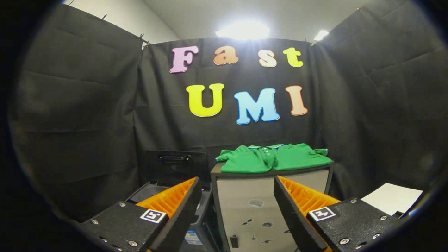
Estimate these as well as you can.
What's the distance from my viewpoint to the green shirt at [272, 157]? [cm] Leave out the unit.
41.9

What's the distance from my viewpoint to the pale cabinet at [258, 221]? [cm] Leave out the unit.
40.1

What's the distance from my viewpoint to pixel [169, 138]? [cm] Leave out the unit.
118.5

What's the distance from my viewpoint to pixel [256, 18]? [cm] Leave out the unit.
200.3

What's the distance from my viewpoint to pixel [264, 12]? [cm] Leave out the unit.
182.0

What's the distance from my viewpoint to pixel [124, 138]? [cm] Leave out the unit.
95.7

